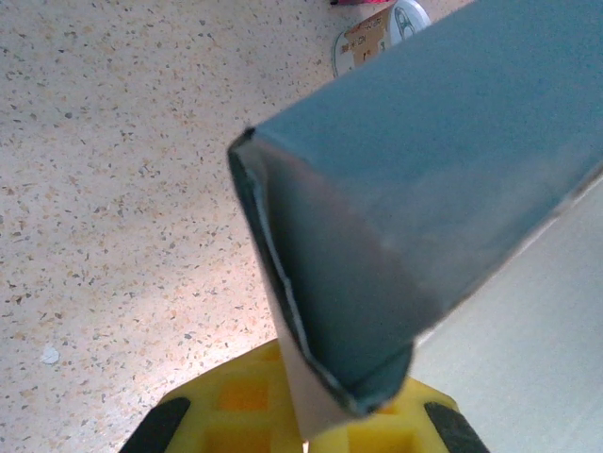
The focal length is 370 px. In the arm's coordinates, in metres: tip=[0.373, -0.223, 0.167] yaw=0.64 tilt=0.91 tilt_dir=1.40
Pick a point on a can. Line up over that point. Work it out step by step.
Can: at (405, 18)
Spot straight below the gripper: (124, 306)
Gap right in the image ≈ 0.184 m
Gap up in the image ≈ 0.223 m
Image right, in the arm's axes = (cos(yaw), sin(yaw)) = (cos(0.64), sin(0.64)) = (0.802, 0.597)
Image up, in the arm's axes = (-sin(yaw), cos(yaw)) = (-0.597, 0.802)
Move = gap right × image right + gap up × image up = 0.184 × (0.802, 0.597) + 0.223 × (-0.597, 0.802) = (0.014, 0.289) m
Goal = tip + move = (0.373, -0.223) + (0.014, 0.289) = (0.387, 0.066) m
Distance to move = √(0.014² + 0.289²) = 0.289 m
Lined up to begin with (within 0.02 m)? 0.289 ≥ 0.02, so no
